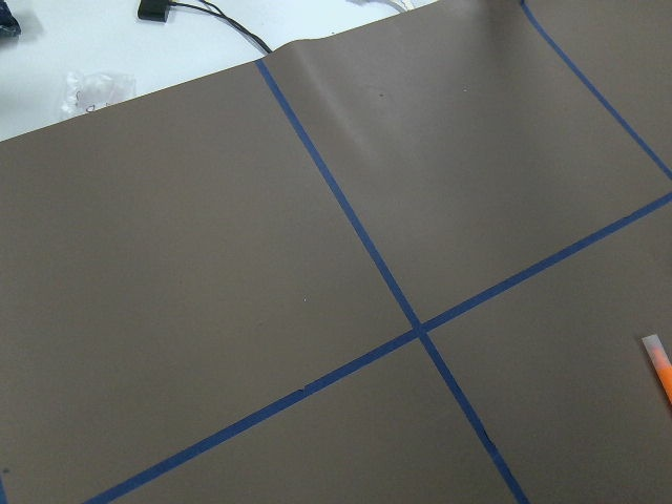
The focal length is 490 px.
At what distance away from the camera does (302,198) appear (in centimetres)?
55.6

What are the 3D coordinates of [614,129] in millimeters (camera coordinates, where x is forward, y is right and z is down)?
(643, 368, -165)

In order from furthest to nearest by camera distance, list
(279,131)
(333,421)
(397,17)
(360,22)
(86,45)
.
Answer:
(360,22)
(86,45)
(397,17)
(279,131)
(333,421)

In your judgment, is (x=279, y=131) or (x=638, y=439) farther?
(x=279, y=131)

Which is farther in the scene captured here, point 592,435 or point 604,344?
point 604,344

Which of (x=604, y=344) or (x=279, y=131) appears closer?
(x=604, y=344)

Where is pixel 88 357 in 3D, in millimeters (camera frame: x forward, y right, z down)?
(466, -237, 99)

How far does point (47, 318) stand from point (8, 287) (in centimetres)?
5.4

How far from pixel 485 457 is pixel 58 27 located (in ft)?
2.762

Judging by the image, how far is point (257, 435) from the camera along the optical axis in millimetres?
454

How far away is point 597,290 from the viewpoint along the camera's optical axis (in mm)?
546

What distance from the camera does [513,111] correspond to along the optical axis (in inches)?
25.11

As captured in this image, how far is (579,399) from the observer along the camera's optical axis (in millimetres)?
495

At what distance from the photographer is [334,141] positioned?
592mm

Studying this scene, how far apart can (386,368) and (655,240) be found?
0.366 m

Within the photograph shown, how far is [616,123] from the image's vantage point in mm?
648

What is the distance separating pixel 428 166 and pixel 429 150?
0.078 feet

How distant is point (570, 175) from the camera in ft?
1.989

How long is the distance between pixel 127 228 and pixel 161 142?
0.114m

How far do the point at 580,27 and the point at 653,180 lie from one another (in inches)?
10.30

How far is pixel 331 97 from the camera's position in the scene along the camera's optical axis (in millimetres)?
618

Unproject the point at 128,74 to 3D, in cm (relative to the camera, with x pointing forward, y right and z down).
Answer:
(72.9, -31.1, -27.0)

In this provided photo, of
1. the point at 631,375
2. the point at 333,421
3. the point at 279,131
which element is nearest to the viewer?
the point at 333,421
